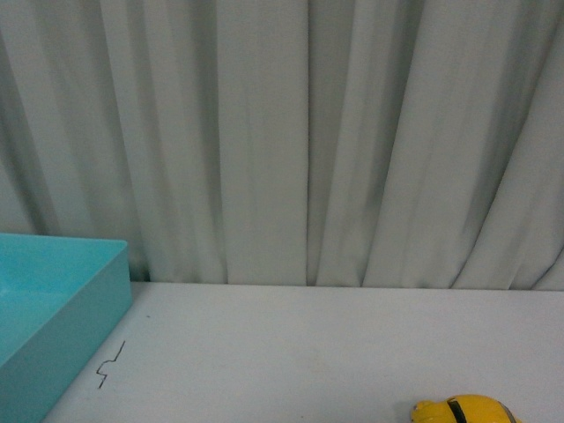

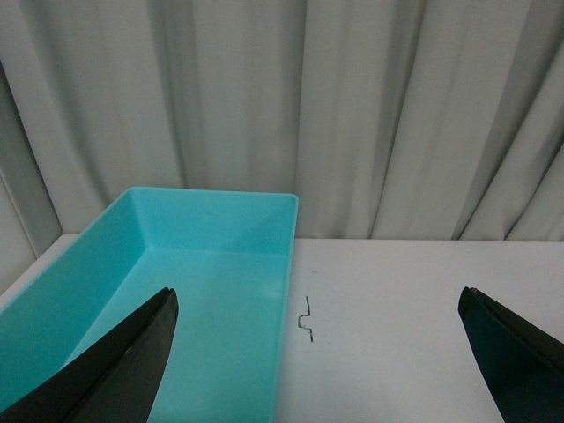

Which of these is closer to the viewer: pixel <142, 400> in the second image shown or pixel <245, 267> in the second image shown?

pixel <142, 400> in the second image shown

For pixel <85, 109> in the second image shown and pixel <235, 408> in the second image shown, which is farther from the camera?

pixel <85, 109> in the second image shown

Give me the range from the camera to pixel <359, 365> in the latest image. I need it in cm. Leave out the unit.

38.2

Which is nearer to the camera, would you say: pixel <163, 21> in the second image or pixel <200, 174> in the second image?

pixel <163, 21> in the second image

